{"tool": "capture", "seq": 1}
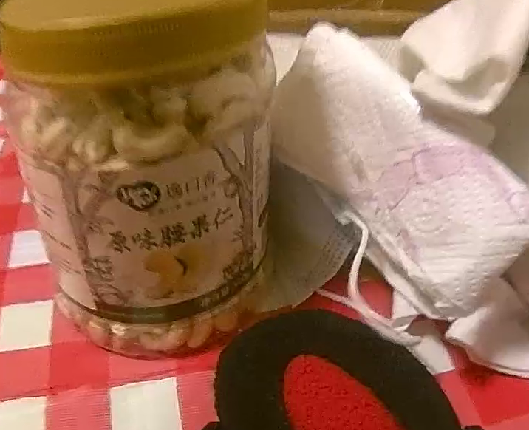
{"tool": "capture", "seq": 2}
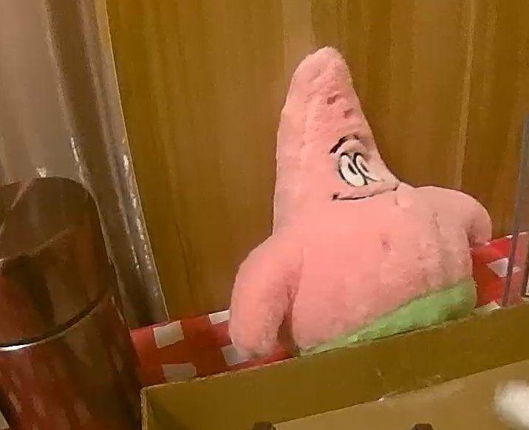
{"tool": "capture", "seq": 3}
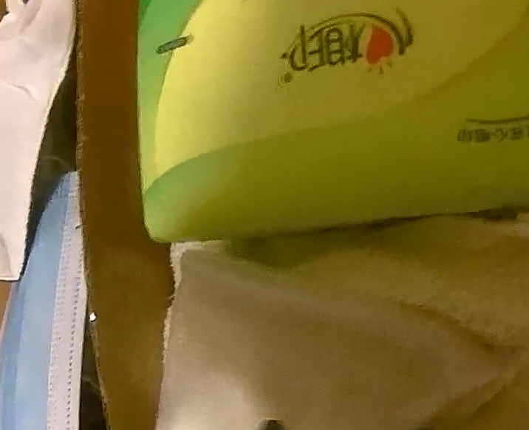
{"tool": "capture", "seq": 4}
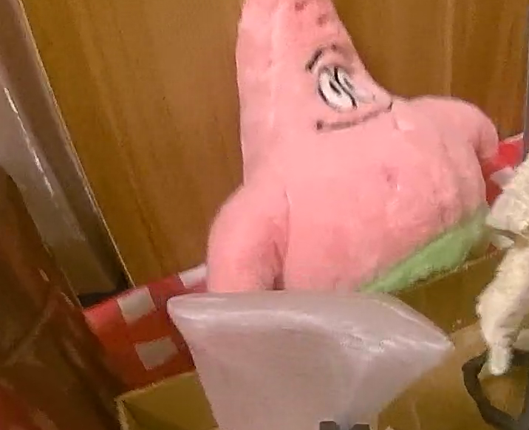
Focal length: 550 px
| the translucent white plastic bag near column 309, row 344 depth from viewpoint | 0.144 metres |
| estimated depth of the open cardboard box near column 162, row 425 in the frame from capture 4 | 0.293 metres |
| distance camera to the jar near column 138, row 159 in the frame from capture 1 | 0.162 metres |
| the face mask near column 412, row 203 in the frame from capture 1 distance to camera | 0.183 metres |
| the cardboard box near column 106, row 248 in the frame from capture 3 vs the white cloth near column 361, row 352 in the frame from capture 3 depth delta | 0.036 metres |
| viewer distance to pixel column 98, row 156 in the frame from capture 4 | 0.359 metres |
